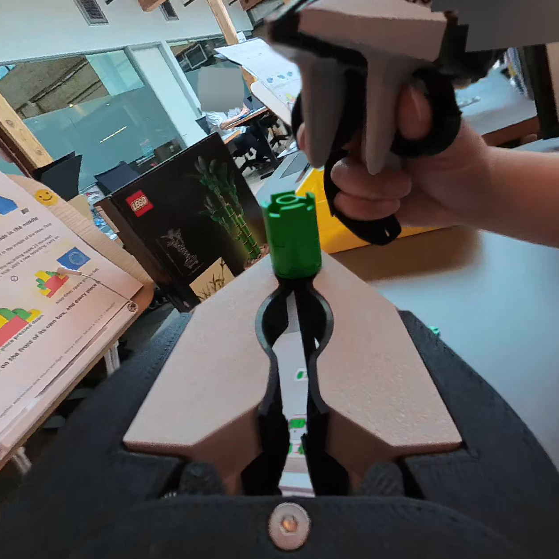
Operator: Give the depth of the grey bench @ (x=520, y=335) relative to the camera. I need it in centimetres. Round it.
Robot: 33 centimetres
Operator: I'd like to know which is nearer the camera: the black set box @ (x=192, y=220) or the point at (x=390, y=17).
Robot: The point at (x=390, y=17)
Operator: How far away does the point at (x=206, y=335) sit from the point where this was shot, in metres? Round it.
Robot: 0.09 metres
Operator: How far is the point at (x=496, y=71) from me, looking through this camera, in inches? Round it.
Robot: 43 inches
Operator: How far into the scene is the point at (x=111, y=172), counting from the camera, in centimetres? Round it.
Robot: 335 centimetres
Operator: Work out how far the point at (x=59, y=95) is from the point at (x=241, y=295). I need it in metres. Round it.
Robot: 5.89 metres
